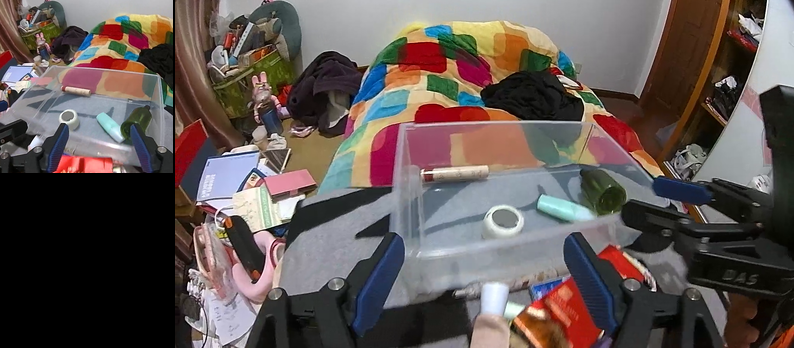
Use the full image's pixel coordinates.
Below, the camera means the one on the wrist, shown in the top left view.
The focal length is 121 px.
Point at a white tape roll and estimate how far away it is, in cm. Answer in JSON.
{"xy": [69, 119], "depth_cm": 23.6}
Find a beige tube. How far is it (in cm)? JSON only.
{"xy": [76, 91], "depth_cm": 30.1}
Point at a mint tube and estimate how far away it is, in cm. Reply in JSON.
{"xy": [110, 126], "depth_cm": 21.3}
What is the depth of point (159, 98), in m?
0.18
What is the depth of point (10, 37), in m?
1.26
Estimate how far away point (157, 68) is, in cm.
48.0
